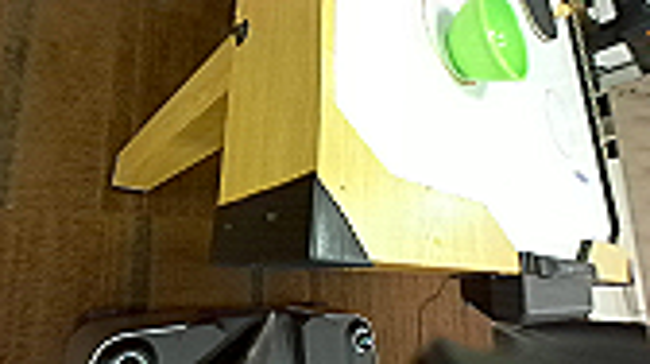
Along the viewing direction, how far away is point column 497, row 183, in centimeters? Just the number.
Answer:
41
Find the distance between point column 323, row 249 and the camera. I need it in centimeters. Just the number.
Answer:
20
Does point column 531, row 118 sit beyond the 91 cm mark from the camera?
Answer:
no
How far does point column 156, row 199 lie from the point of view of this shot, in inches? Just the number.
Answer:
35
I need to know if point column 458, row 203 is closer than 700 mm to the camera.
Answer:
yes
